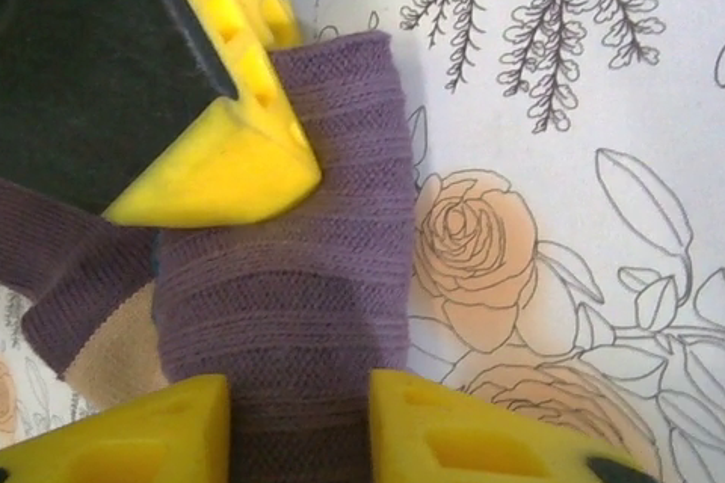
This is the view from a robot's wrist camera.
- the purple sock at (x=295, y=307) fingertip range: 1.5 cm
